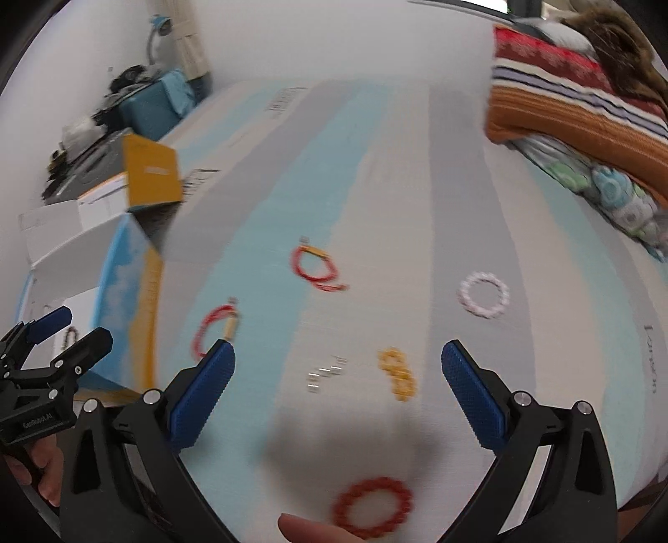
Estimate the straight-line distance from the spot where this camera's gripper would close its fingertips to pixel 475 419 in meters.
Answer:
0.08

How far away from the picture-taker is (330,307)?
11.83 inches

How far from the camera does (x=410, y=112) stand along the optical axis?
67.6 cm

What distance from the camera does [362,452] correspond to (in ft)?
0.68

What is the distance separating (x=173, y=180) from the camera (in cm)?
42.2

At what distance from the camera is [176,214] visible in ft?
1.44

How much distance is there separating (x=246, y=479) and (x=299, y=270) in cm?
26.4

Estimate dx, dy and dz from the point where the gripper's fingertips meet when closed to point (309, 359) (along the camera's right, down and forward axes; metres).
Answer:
(-0.035, 0.057, 0.135)

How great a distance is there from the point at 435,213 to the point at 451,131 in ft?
1.33

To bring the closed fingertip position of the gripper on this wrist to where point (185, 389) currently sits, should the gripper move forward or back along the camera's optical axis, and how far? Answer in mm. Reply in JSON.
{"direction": "back", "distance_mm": 61}

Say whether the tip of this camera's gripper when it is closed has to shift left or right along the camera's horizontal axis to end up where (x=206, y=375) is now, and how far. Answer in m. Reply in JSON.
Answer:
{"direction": "left", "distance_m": 0.050}

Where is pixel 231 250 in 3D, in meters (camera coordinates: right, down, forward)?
(-0.166, -0.034, 0.365)

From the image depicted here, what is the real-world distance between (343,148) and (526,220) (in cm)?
42.6

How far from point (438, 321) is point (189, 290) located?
0.34 meters

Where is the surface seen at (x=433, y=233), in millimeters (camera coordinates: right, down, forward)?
(142, -59, 373)

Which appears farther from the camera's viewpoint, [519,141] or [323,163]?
[519,141]

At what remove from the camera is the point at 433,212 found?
1.328 ft

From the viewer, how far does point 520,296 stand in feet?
0.97

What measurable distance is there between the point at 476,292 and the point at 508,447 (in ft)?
0.95

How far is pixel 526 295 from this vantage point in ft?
0.97

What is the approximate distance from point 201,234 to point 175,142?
607mm

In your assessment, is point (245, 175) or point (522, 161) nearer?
point (245, 175)

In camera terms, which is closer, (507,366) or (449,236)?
(507,366)

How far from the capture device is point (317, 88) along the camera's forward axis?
2.654ft

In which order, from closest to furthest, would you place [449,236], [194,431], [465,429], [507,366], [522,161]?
[194,431]
[465,429]
[507,366]
[449,236]
[522,161]

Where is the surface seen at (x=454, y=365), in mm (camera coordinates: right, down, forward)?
(48, 40, 97)

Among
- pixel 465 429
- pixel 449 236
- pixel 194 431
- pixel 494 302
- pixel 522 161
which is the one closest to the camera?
pixel 194 431
